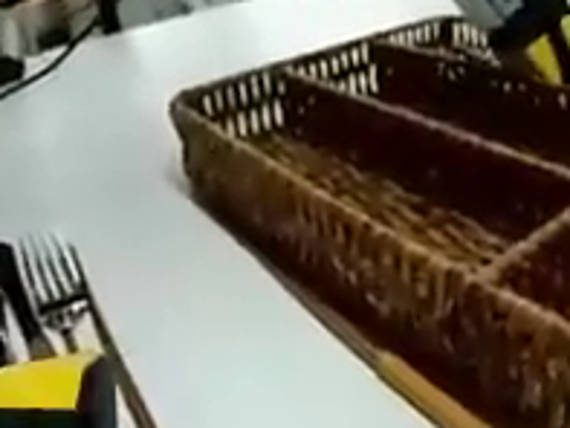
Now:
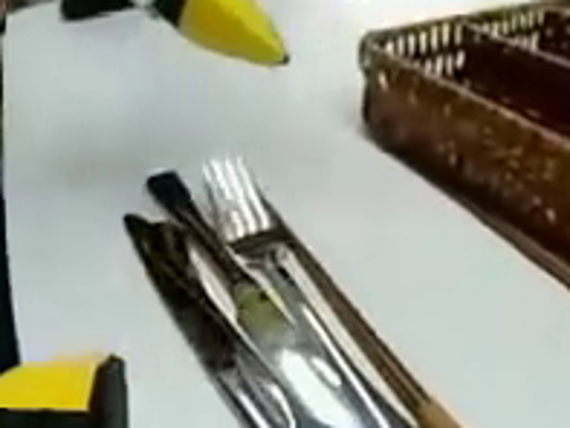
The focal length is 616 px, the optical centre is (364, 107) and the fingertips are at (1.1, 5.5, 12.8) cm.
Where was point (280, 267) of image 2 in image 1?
[74, 330]
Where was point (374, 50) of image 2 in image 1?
[180, 109]
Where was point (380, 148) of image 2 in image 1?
[196, 205]
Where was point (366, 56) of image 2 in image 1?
[174, 115]
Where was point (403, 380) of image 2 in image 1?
out of view
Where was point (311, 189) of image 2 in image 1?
[122, 250]
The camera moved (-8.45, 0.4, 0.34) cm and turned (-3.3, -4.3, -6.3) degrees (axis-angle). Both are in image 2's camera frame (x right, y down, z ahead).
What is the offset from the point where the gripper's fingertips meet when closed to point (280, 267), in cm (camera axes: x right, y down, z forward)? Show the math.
In image 1: (74, 330)
Lens distortion: too large to triangulate
Estimated depth ≈ 25.1 cm
Right of the camera ≈ -3.5 cm
Down from the camera ≈ 6.7 cm
From the fingertips = (right, down, depth) - fingertips = (-3.5, 6.7, 25.1) - (1.1, 5.5, 12.8) = (-4.6, 1.2, 12.3) cm
Would the fingertips close on that exact spot? no
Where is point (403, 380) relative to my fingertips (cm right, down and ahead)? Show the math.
In image 1: out of view, so can't triangulate
Estimated depth ≈ 19.1 cm
Right of the camera ≈ 1.3 cm
Down from the camera ≈ 9.1 cm
From the fingertips = (right, down, depth) - fingertips = (1.3, 9.1, 19.1) - (1.1, 5.5, 12.8) = (0.2, 3.6, 6.3) cm
Would the fingertips close on that exact spot? no
